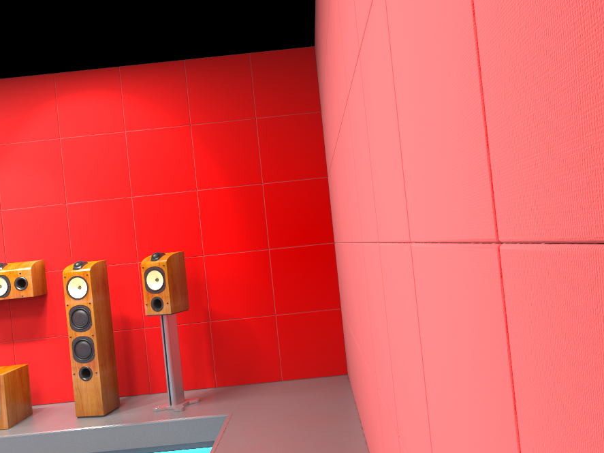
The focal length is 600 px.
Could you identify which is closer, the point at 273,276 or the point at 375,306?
the point at 375,306

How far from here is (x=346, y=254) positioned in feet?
10.1

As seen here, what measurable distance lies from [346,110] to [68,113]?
3.15 metres

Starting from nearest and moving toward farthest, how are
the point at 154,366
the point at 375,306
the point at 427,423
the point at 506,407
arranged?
the point at 506,407 < the point at 427,423 < the point at 375,306 < the point at 154,366

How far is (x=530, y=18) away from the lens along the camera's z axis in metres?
0.44

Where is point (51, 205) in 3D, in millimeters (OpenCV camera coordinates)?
(-1906, -160, 4607)

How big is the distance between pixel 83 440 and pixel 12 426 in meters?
0.61

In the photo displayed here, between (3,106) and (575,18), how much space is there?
4.97 metres

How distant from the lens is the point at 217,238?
4576mm

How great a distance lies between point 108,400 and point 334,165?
225 cm

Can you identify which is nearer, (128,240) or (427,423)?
(427,423)

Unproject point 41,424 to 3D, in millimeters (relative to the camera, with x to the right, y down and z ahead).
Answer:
(-1726, 1310, 3997)

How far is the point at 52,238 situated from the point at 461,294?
14.4ft

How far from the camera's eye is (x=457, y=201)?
27.6 inches

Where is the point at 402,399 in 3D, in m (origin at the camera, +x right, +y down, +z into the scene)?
(0.23, 0.40, 1.40)

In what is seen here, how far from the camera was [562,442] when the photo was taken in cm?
45

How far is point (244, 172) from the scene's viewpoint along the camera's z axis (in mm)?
4586

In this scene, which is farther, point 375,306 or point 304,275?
point 304,275

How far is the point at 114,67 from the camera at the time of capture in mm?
4627

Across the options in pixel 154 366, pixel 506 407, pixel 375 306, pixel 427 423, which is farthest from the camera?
pixel 154 366

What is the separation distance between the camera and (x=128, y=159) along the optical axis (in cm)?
460

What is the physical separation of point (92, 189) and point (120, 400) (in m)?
1.60

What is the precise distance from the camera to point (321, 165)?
4.58 metres
